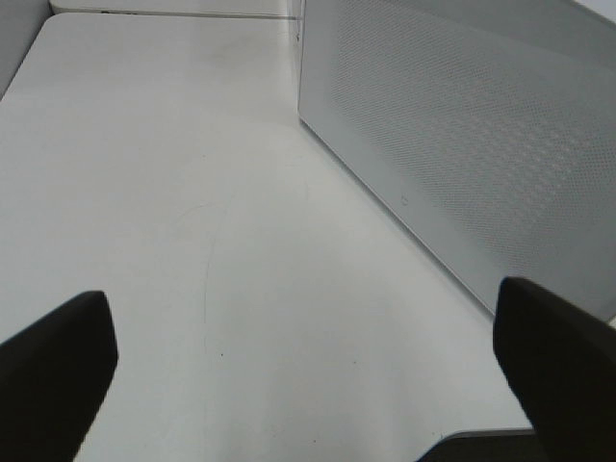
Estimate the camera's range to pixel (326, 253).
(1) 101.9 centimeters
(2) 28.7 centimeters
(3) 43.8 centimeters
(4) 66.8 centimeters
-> 3
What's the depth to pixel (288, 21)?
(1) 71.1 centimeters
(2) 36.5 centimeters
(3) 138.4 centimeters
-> 1
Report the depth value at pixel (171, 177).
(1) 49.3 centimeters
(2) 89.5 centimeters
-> 1
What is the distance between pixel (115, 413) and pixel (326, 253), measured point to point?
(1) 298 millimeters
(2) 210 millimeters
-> 2
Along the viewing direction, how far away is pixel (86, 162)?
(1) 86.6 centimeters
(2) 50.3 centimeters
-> 2
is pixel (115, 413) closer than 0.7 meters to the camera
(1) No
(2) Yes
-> 2
